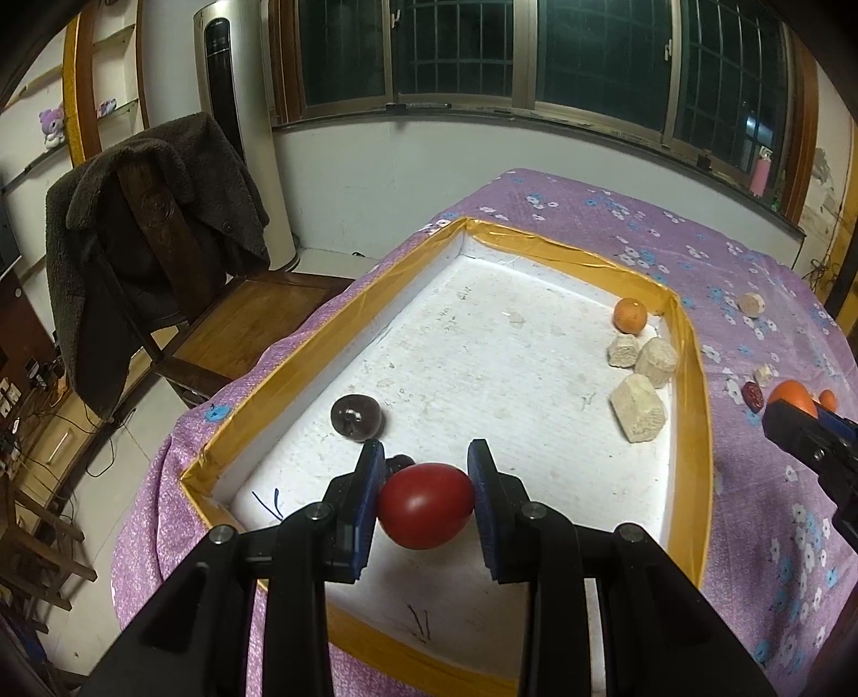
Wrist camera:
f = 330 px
the dark round fruit near x=357, y=417 distance from viewpoint: 16.3 cm
gripper opening for the dark round fruit near x=357, y=417: 2.9 cm
farther item, the red egg-shaped fruit near x=427, y=507 vs the dark coat near x=156, y=258: the dark coat
